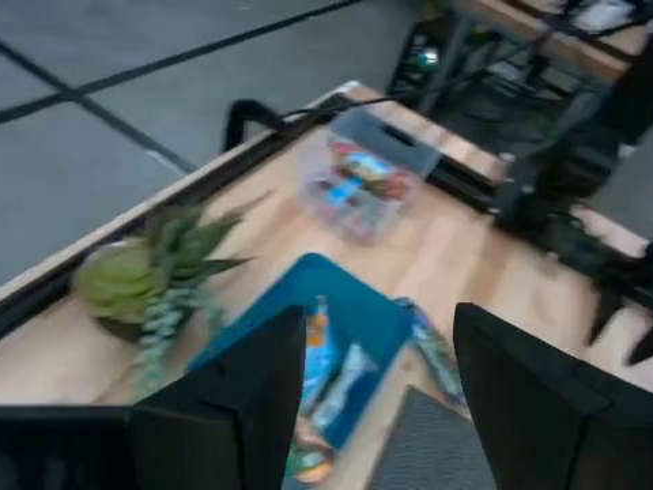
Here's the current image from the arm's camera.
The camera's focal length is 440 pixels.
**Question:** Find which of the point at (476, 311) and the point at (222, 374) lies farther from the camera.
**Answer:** point at (476, 311)

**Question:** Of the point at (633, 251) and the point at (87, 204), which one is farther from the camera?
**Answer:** point at (87, 204)

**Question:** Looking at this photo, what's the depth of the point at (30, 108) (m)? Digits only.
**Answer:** 1.87

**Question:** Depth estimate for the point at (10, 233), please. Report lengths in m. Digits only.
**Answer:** 1.42

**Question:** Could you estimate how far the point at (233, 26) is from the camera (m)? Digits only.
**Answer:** 2.92

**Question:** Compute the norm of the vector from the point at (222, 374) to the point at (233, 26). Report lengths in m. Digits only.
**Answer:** 3.25

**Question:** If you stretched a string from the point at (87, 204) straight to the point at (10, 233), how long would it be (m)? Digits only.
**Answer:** 0.25

